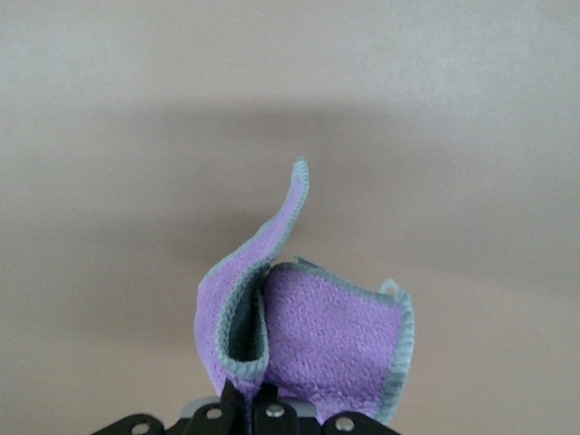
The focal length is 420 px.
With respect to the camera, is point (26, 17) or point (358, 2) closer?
point (358, 2)

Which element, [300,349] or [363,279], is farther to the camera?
[363,279]

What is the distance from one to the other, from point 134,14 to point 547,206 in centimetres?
44.2

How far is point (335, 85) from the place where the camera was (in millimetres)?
400

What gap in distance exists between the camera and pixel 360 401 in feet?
0.434

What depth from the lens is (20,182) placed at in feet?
1.597

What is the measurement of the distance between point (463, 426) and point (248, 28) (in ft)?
1.619

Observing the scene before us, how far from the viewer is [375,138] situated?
40.8cm

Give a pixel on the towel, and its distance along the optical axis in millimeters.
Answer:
[307,334], 136 millimeters

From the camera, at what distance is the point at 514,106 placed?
381 mm

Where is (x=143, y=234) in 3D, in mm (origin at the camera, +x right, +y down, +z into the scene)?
(-168, 20, 480)

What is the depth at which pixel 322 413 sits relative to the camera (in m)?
0.133

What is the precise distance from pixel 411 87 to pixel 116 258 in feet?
1.231

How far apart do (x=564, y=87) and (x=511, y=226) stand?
13.2 centimetres

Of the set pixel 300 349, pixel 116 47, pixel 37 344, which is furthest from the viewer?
pixel 37 344

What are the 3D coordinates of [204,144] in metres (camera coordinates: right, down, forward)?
(-0.089, -0.076, 0.437)

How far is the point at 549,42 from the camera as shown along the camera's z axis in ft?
1.186

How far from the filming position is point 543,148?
1.268ft
